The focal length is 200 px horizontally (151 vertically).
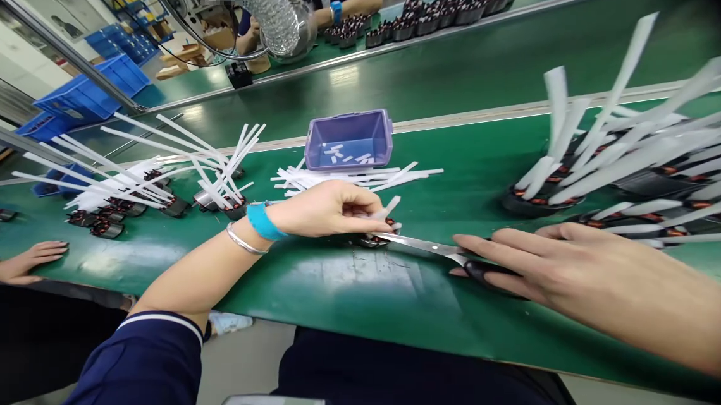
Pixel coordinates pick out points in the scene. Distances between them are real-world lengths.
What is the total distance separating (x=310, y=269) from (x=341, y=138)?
31.6cm

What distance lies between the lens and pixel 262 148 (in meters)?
0.392

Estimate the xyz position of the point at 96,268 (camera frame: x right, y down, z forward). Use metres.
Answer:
(-0.477, 0.169, 0.212)

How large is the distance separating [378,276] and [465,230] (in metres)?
0.128

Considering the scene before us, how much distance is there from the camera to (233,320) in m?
0.719

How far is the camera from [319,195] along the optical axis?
0.611 feet

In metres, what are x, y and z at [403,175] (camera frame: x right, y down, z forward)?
(0.055, -0.053, 0.350)

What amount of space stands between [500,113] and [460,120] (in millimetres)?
54

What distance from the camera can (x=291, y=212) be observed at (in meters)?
0.179

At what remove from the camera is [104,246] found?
0.789 feet

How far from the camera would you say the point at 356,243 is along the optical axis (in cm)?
28.8

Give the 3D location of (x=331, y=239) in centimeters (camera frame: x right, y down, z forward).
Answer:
(-3.9, 6.9, 29.1)

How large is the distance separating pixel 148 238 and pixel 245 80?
71.6 cm

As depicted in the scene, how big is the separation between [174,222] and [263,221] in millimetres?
286

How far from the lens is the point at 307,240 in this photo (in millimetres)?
292

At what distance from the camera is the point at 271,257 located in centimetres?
27.0

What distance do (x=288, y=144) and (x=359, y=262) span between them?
34.5cm

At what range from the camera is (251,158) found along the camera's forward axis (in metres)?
0.383
